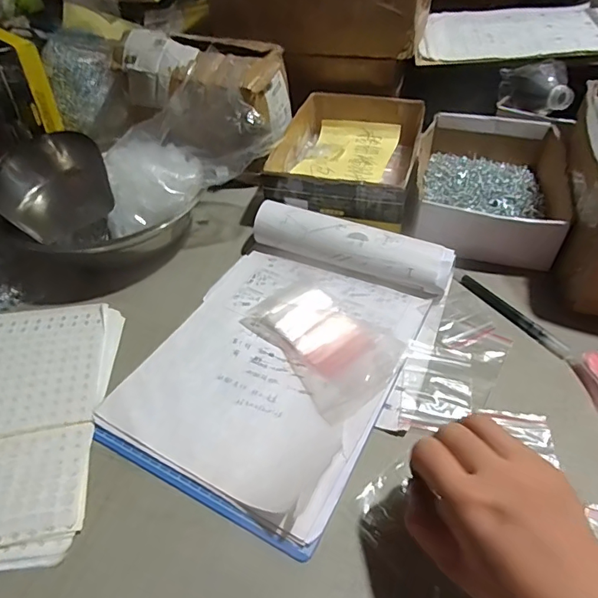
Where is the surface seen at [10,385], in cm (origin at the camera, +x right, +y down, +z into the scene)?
(-26.2, 7.8, 42.8)

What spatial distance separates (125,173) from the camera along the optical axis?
1.772 feet

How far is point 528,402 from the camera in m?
0.425

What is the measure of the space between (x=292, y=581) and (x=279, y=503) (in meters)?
0.051

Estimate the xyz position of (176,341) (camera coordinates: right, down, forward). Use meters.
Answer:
(-0.120, 0.042, 0.464)

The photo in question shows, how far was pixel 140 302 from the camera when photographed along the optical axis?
0.518 metres

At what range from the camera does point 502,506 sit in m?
0.250

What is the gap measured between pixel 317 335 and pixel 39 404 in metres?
0.254

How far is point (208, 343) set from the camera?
46.0 centimetres

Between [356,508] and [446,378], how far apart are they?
147 mm

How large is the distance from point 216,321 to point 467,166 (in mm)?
431

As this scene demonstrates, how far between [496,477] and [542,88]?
64.3 cm

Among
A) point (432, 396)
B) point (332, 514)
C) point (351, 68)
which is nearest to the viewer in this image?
point (332, 514)

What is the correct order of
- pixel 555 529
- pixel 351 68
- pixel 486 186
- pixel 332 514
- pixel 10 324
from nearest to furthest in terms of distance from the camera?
pixel 555 529 → pixel 332 514 → pixel 10 324 → pixel 486 186 → pixel 351 68

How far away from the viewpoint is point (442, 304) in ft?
1.590

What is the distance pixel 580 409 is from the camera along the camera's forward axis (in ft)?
1.366

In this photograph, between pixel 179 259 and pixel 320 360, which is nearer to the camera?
pixel 320 360

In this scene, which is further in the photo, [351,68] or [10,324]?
[351,68]

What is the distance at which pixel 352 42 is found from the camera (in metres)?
0.685

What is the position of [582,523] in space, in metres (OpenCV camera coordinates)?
(0.149, 0.118, 0.248)

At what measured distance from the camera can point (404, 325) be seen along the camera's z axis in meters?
0.467

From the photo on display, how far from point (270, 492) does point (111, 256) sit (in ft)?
1.082
